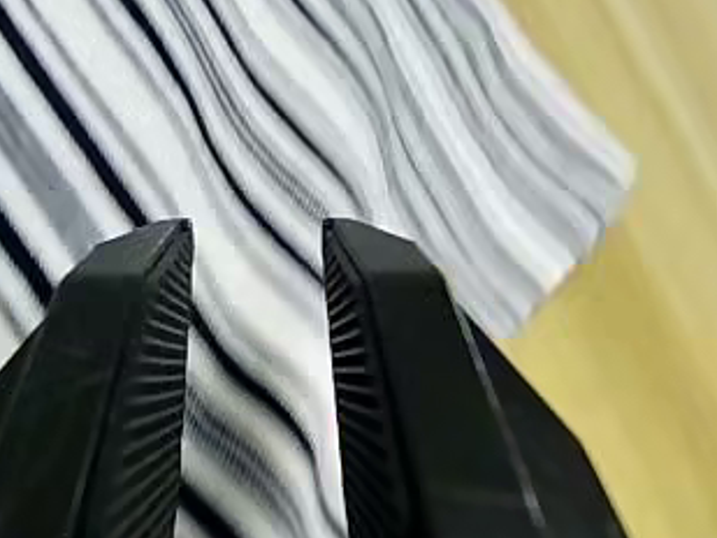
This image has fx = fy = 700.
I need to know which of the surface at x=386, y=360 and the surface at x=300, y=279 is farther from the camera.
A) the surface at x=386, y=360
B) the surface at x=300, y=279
B
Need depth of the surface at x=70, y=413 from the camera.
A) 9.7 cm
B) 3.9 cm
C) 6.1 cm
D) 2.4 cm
C
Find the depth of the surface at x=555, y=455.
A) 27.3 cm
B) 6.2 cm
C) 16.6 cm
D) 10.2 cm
B
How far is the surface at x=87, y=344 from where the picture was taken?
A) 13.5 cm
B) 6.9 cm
B
